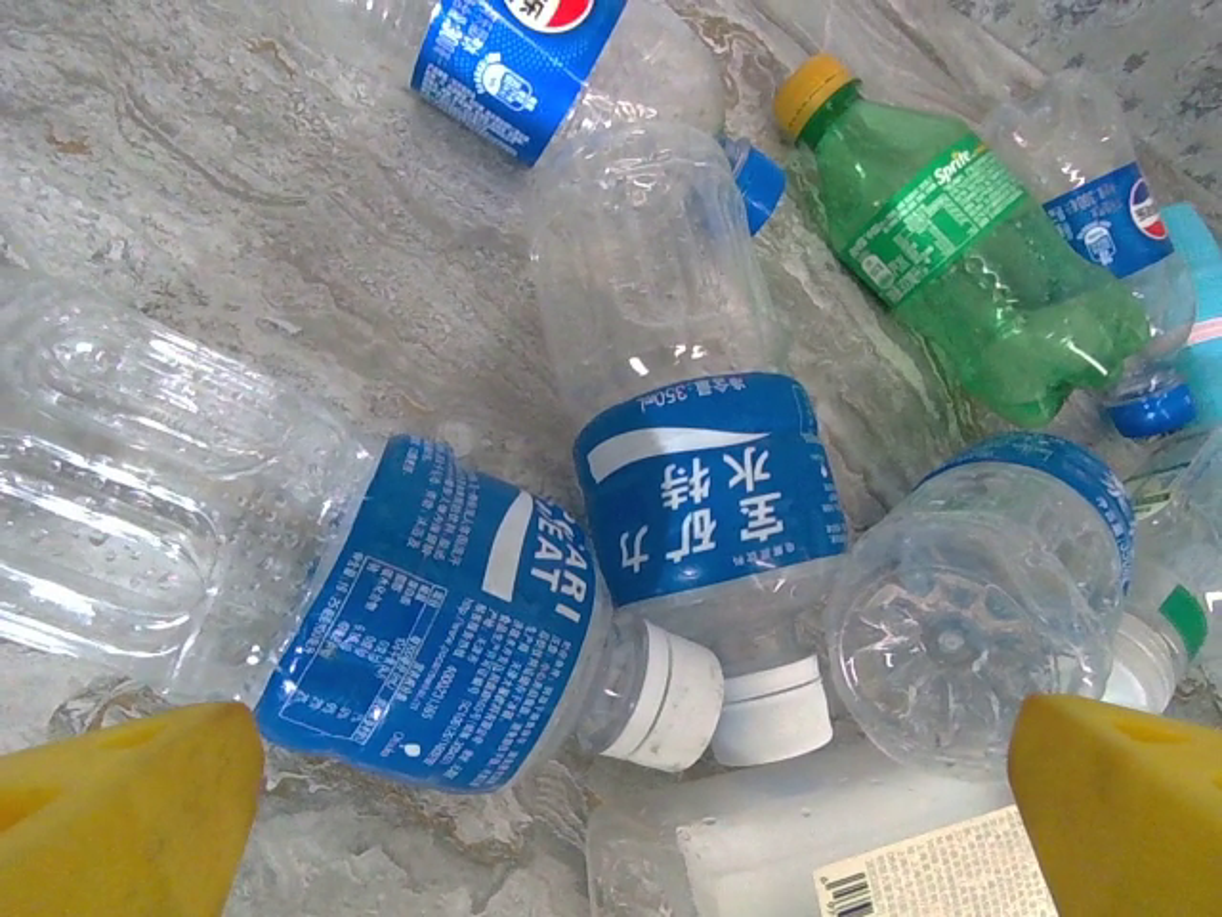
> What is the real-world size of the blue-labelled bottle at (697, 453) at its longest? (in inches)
6.4
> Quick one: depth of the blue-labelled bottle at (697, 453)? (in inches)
6.6
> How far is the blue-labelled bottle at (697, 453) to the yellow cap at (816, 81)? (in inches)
7.3
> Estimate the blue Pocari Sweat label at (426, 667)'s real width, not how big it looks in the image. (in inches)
1.8
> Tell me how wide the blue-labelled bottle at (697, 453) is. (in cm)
6.0
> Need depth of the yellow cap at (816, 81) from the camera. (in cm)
27.8
